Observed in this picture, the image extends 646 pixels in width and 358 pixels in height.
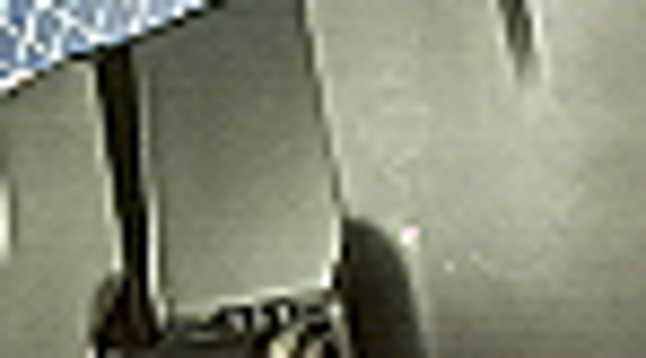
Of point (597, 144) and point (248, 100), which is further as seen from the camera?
point (248, 100)

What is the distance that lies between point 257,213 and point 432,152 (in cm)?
15.1

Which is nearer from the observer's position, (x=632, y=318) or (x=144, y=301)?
(x=632, y=318)

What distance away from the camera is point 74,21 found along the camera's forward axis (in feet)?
3.199

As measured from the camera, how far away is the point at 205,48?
59.1cm

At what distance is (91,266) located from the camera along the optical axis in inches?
23.40

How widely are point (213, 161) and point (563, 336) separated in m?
0.282

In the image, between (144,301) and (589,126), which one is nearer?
(589,126)

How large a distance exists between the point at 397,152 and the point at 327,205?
7.6cm

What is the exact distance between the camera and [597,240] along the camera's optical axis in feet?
1.393

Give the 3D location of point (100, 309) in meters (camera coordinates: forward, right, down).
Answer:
(0.565, -0.170, 0.100)

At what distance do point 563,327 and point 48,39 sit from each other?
796 mm

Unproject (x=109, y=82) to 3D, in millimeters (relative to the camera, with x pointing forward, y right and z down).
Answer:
(615, -173, -77)

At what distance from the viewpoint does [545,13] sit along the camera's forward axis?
0.434m

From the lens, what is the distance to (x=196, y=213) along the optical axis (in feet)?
1.922

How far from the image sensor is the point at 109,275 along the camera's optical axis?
58.4 centimetres

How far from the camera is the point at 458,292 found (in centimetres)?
45.9

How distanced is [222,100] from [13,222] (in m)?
0.224

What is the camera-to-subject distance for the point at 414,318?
0.472m

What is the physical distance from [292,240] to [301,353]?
0.122 metres

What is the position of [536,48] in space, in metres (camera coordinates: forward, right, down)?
(0.437, 0.117, -0.071)
